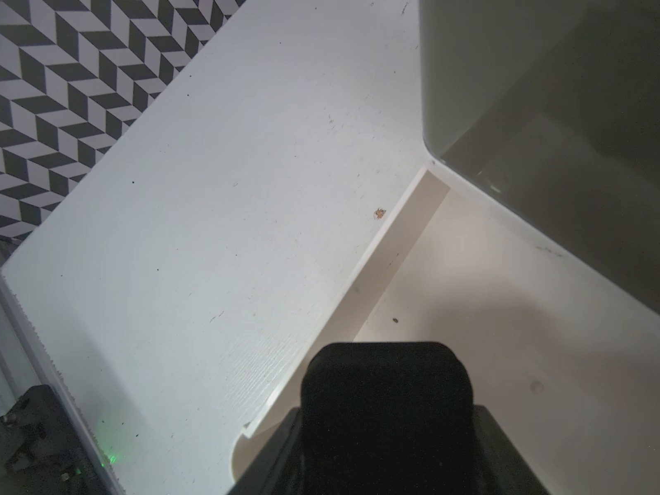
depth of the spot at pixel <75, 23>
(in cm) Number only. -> 35.6
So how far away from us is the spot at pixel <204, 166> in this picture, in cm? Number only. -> 34.3
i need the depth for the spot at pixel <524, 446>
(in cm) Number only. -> 17.9
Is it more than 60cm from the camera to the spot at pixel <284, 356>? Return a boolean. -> false
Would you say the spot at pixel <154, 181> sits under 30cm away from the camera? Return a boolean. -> false
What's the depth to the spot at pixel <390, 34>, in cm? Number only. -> 31.0
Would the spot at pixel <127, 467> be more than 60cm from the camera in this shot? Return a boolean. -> false
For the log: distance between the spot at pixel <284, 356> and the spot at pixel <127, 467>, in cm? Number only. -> 17.0
